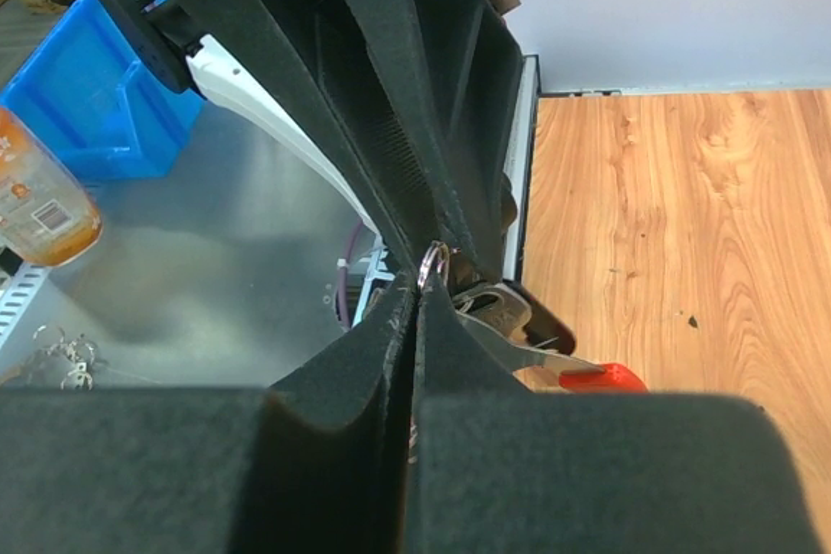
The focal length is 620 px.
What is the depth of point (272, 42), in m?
0.152
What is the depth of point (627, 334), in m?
0.462
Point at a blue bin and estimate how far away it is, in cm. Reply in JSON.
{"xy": [87, 97], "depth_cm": 71.1}
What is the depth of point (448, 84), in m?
0.161
